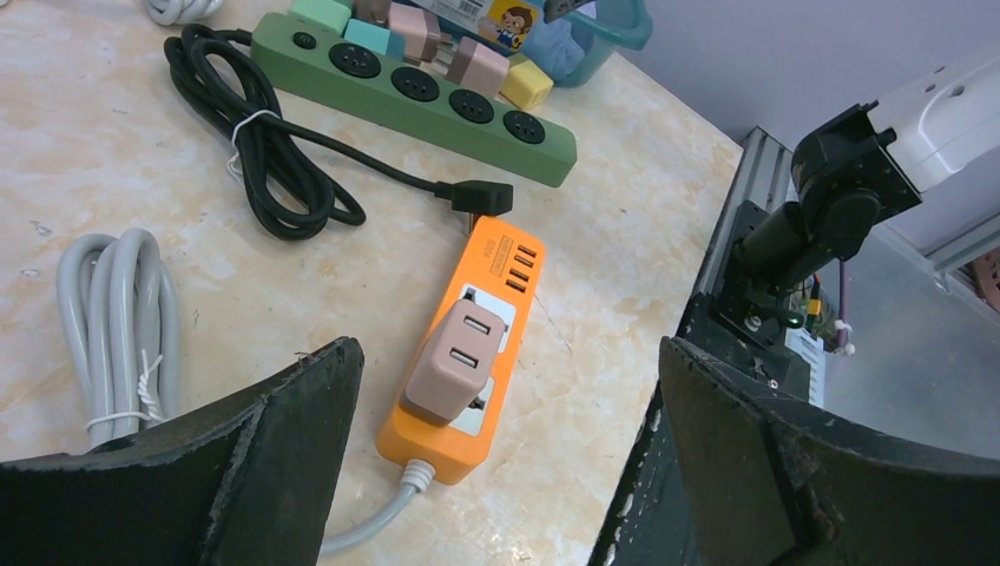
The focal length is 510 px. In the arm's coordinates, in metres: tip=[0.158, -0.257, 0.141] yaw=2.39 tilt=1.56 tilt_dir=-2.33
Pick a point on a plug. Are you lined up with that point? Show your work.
Plug: pixel (449, 376)
Going straight down, the gripper lands at: (411, 475)
Offset right in the picture ≈ -0.001 m
Offset up in the picture ≈ 0.021 m
Picture right, in the arm's axes = (cos(yaw), sin(yaw)) = (cos(2.39), sin(2.39)) = (-0.731, 0.683)
Picture up, in the arm's axes = (-sin(yaw), cos(yaw)) = (-0.683, -0.731)
Move = offset right · picture right + offset up · picture up = -0.001 · (-0.731, 0.683) + 0.021 · (-0.683, -0.731) = (-0.014, -0.016) m
New position = tip + move = (0.158, -0.257) + (-0.014, -0.016) = (0.144, -0.273) m
Distance to move = √((-0.014)² + (-0.016)²) = 0.021 m
Lined up (within 0.02 m)? 0.021 ≥ 0.02, so no
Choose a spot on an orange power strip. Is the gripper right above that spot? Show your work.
Orange power strip: pixel (494, 280)
Going straight down, the gripper lands at: (411, 475)
Offset right in the picture ≈ 0.031 m
Offset up in the picture ≈ 0.113 m
Picture right, in the arm's axes = (cos(yaw), sin(yaw)) = (cos(2.39), sin(2.39)) = (-0.731, 0.683)
Picture up, in the arm's axes = (-sin(yaw), cos(yaw)) = (-0.683, -0.731)
Move = offset right · picture right + offset up · picture up = 0.031 · (-0.731, 0.683) + 0.113 · (-0.683, -0.731) = (-0.100, -0.061) m
New position = tip + move = (0.158, -0.257) + (-0.100, -0.061) = (0.058, -0.318) m
Distance to move = √((-0.100)² + (-0.061)²) = 0.117 m
Lined up (within 0.02 m)? 0.117 ≥ 0.02, so no
